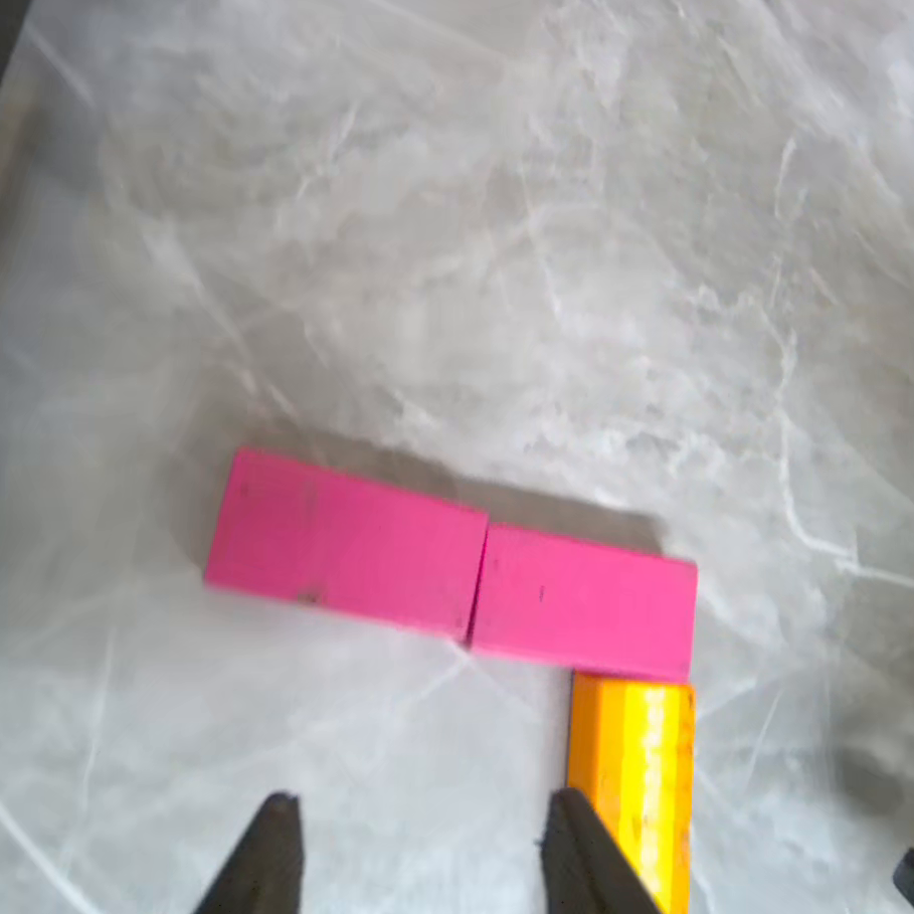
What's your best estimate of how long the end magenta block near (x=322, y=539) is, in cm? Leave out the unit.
5.9
